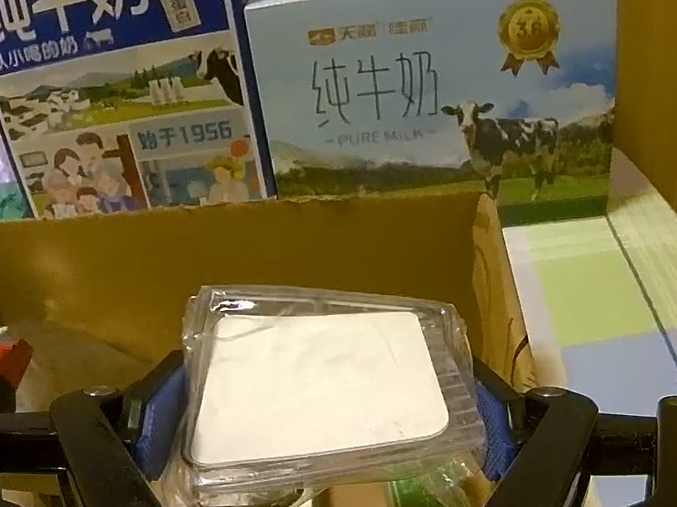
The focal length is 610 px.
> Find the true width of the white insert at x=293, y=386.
Around 4.8 cm
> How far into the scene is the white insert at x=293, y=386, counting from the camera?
Around 12.0 cm
